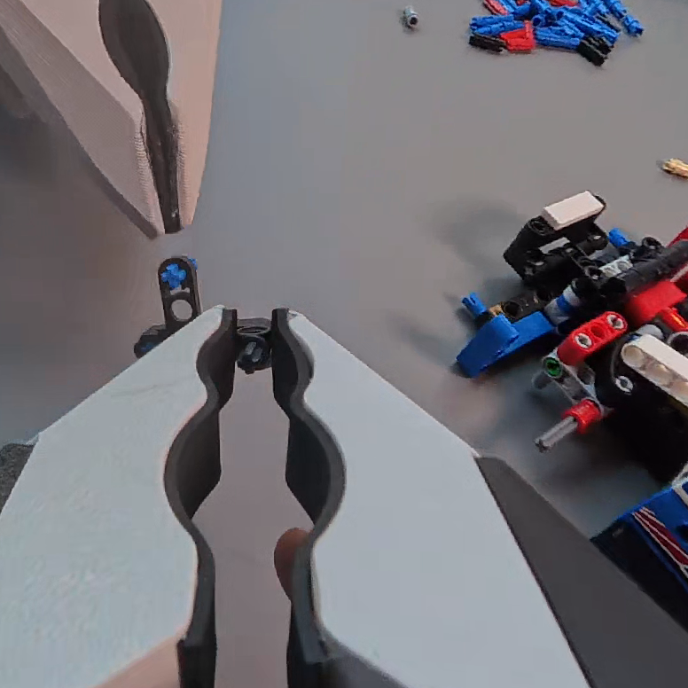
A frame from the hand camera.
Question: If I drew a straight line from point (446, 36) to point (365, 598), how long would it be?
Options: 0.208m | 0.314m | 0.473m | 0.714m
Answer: 0.314m

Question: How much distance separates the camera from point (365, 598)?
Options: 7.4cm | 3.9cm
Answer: 7.4cm

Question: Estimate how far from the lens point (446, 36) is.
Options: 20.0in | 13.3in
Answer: 13.3in

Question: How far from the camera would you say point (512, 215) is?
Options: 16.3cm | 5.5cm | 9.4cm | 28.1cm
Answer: 28.1cm

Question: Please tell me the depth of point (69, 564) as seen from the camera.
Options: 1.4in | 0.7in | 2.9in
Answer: 2.9in

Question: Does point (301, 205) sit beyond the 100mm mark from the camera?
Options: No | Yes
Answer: Yes

